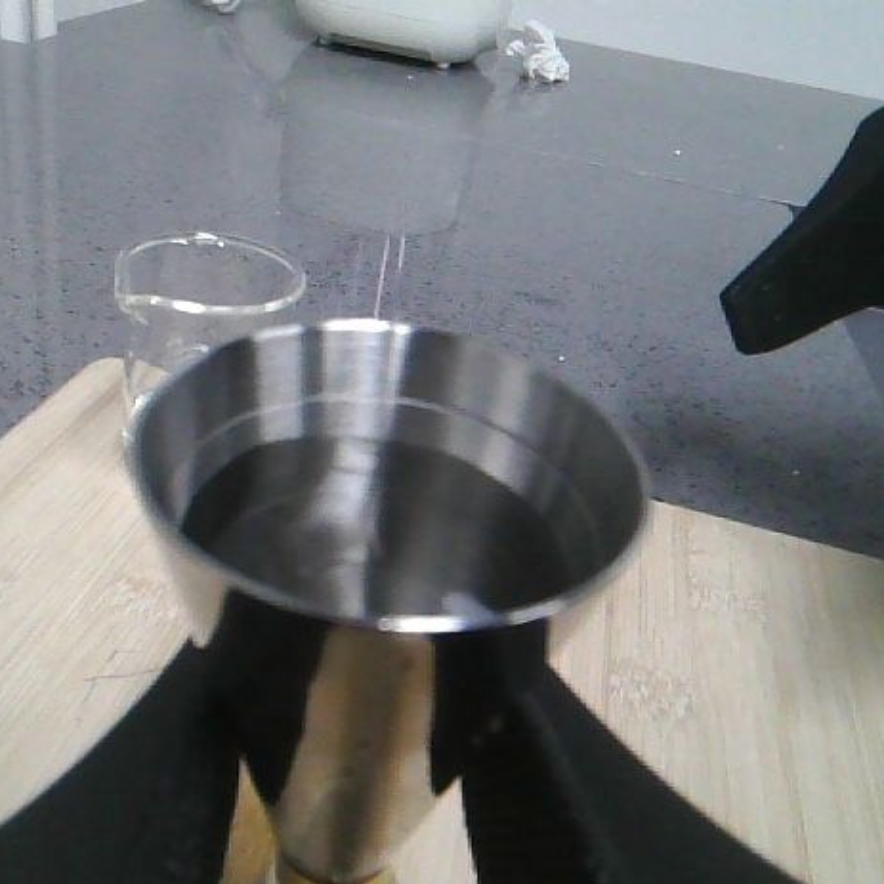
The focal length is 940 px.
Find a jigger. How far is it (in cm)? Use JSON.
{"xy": [382, 497], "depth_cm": 11.8}
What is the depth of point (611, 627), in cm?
24.1
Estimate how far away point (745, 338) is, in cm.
26.6
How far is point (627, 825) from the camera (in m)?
0.074
